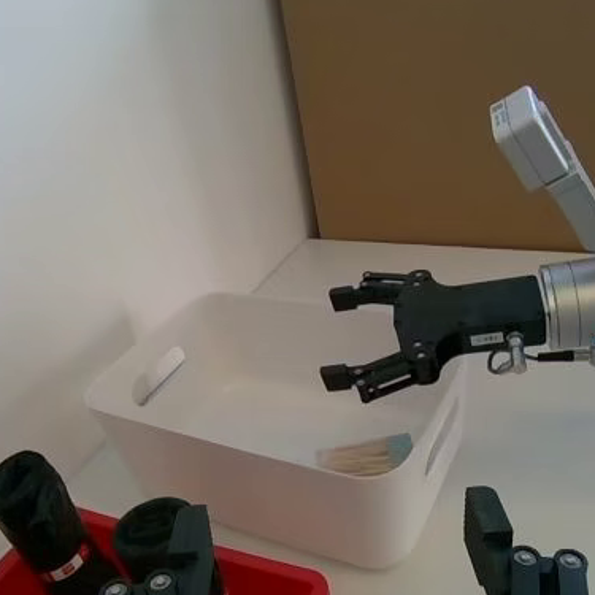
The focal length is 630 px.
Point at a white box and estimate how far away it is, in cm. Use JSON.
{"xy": [254, 462], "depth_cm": 44.7}
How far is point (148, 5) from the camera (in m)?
0.650
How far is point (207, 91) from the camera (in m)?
0.750
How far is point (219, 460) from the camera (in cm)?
47.1
